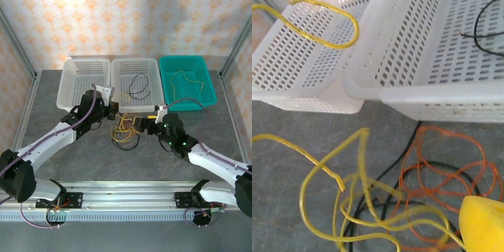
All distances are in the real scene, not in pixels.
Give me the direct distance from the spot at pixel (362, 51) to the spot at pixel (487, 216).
24.4cm
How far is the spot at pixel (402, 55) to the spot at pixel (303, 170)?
22.2cm
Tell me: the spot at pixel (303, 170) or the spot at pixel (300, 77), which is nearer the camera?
the spot at pixel (303, 170)
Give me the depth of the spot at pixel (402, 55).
34.2cm
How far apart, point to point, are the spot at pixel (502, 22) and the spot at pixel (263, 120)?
45.8cm
